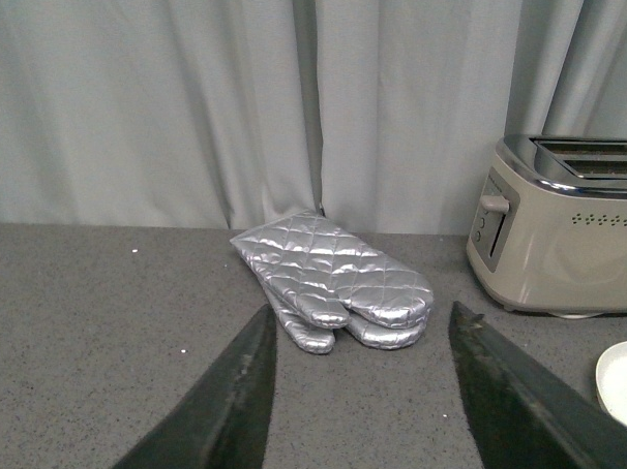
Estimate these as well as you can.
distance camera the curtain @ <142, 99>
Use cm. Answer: About 57 centimetres.
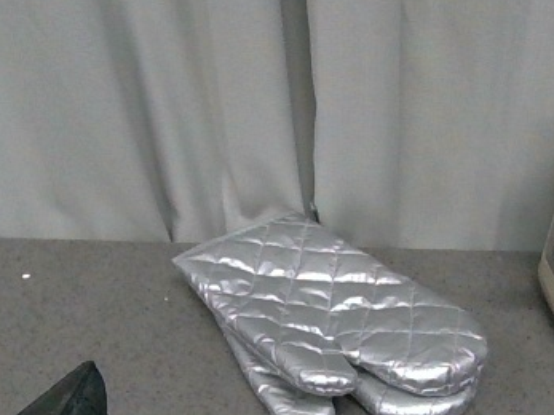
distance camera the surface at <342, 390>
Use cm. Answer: About 44 centimetres.
